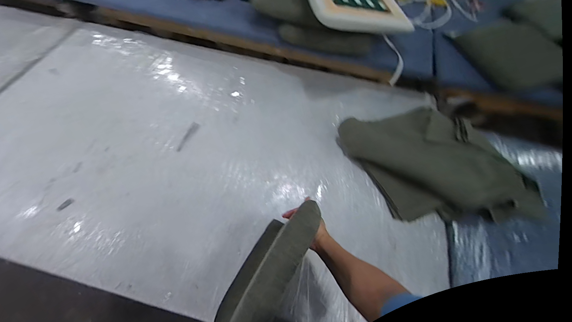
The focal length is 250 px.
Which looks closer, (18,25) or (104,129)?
(104,129)

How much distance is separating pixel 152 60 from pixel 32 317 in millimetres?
1388

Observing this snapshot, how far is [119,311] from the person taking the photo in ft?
4.310

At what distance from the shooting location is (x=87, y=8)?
4.748 ft

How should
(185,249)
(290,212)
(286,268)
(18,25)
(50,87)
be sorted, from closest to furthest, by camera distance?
1. (286,268)
2. (290,212)
3. (185,249)
4. (50,87)
5. (18,25)

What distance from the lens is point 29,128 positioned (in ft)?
3.478

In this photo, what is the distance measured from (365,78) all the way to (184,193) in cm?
102.5

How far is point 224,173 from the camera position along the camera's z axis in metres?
0.990

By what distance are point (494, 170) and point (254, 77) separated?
3.448 feet

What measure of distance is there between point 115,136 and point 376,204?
1109 millimetres

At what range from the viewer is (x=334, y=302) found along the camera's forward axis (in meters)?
0.771

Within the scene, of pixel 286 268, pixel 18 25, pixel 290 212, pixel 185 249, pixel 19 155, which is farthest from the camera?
pixel 18 25

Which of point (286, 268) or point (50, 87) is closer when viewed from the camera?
point (286, 268)

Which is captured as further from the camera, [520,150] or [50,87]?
[50,87]

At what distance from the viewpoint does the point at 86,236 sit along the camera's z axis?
86.1 centimetres

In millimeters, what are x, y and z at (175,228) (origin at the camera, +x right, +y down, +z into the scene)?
(-389, 239, 867)

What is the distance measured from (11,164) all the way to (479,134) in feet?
6.017

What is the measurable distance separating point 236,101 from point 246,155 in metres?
0.285

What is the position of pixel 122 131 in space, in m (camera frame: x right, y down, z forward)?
(-0.704, -0.125, 1.061)

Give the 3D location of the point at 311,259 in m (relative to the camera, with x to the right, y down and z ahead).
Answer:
(0.086, 0.328, 0.820)

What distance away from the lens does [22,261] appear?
800 millimetres

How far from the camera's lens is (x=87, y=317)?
1.265m

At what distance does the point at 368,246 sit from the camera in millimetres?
864
